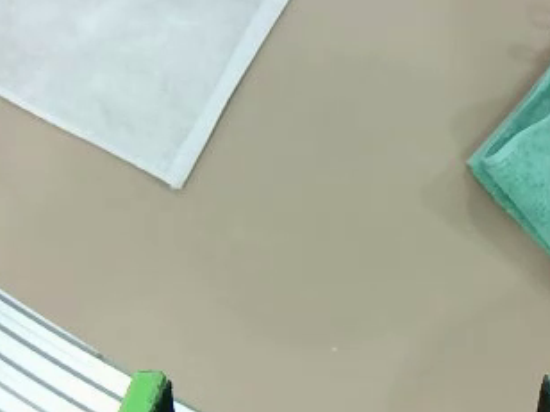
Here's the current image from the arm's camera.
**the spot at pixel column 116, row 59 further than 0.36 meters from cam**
yep

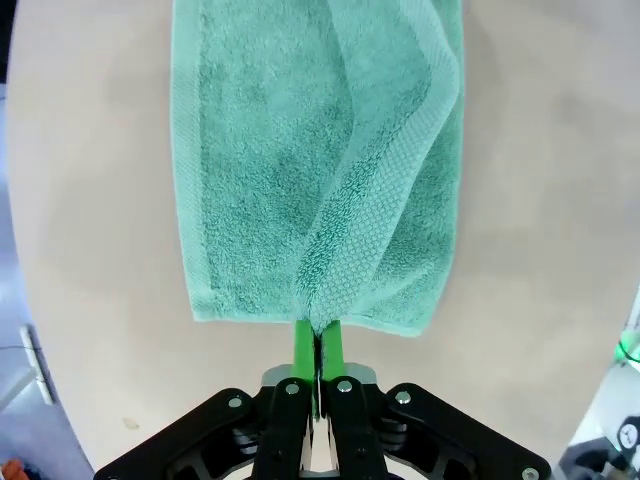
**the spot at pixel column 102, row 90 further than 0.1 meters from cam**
yep

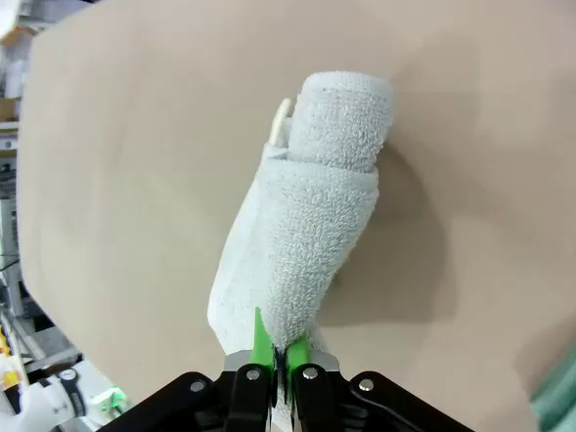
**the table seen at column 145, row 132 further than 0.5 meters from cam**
nope

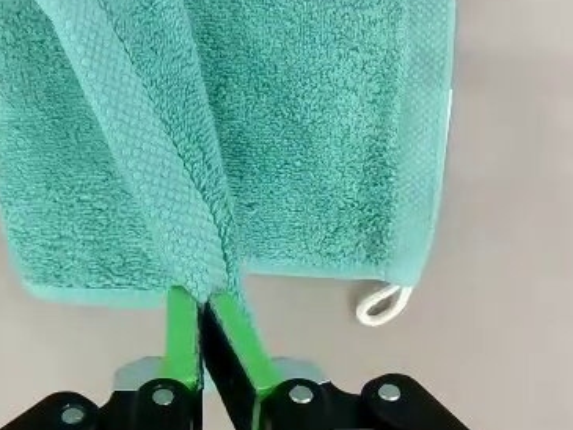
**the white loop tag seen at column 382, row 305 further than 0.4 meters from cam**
nope

